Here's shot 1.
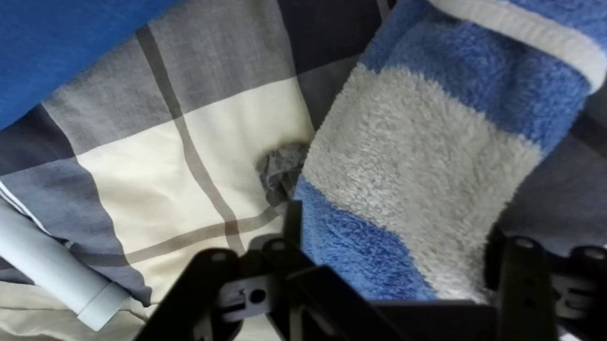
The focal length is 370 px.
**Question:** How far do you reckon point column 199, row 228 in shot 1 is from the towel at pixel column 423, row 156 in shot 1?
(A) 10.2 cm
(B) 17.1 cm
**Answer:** (B) 17.1 cm

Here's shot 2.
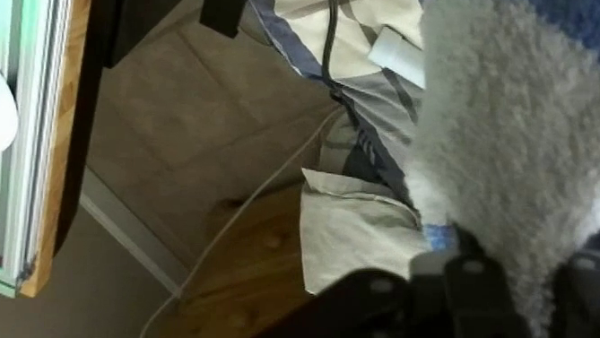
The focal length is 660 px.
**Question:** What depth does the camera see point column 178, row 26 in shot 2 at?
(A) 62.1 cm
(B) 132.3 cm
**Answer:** (B) 132.3 cm

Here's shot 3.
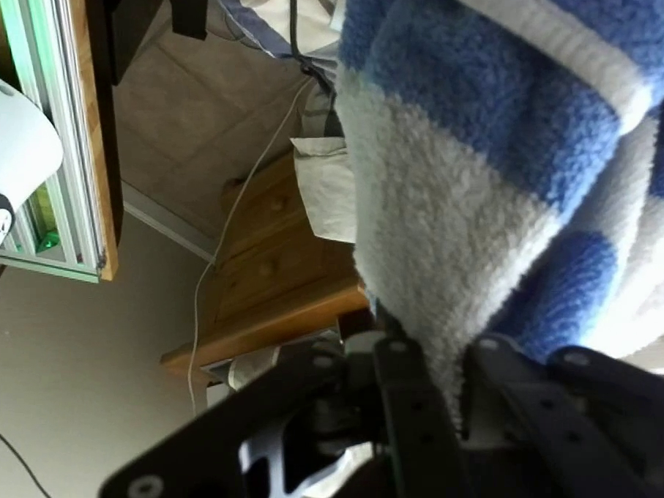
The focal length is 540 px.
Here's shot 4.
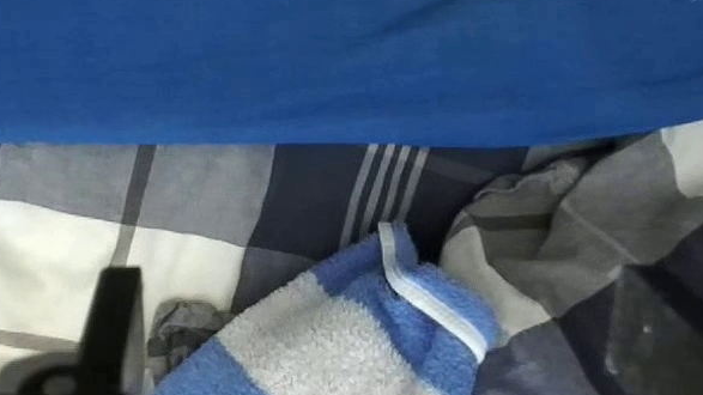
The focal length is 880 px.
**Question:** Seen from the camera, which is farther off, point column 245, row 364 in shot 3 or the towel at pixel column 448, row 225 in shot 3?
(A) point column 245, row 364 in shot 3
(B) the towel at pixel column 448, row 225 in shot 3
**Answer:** (A) point column 245, row 364 in shot 3

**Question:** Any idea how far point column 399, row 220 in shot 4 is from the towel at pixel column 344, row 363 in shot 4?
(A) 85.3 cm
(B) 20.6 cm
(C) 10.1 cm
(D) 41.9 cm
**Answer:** (C) 10.1 cm

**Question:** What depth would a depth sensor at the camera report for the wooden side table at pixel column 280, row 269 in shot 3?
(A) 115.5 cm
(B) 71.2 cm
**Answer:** (A) 115.5 cm

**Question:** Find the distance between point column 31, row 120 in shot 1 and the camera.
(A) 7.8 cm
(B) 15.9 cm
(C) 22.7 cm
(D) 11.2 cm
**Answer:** (C) 22.7 cm

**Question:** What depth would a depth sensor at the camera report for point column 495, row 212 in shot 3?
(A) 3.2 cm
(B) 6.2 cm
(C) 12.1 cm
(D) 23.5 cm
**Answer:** (C) 12.1 cm

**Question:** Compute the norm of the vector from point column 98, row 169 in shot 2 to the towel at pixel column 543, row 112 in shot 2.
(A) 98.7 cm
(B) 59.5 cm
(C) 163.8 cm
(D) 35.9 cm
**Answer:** (C) 163.8 cm

